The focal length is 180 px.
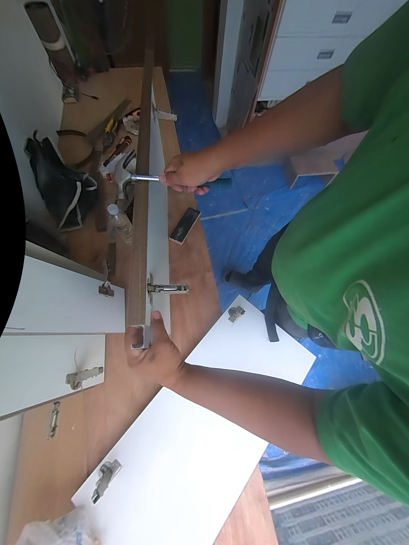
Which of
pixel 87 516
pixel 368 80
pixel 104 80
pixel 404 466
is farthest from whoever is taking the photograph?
pixel 104 80

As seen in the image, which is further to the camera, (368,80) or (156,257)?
(156,257)

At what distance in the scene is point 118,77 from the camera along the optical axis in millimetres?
1143

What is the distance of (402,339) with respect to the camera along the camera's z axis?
16.1cm

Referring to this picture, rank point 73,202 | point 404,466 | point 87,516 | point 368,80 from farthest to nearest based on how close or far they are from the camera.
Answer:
1. point 73,202
2. point 87,516
3. point 368,80
4. point 404,466

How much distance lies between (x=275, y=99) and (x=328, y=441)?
78.13 inches

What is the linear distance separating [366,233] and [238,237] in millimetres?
1358

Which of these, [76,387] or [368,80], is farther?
[76,387]

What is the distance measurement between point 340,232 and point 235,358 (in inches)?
18.35

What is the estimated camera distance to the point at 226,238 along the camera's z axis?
149.9 centimetres

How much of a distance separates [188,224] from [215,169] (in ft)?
1.36

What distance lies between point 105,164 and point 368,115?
99.3 centimetres

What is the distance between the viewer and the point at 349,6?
102.3cm

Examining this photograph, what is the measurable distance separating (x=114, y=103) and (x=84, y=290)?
1.29 m

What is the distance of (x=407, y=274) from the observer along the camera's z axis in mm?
153

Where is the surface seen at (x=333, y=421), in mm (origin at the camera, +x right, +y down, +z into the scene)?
(167, 192, 232)

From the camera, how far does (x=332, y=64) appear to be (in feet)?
4.00

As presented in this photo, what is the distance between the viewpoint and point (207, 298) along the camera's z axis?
663 mm

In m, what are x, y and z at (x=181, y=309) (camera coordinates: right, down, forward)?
(-0.081, 0.130, 0.635)

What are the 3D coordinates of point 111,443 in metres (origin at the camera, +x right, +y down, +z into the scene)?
(-0.253, 0.465, 0.490)

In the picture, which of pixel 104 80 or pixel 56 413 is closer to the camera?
pixel 56 413

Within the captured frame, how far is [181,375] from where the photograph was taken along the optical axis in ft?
0.97

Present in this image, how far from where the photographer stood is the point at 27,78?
33.73 inches
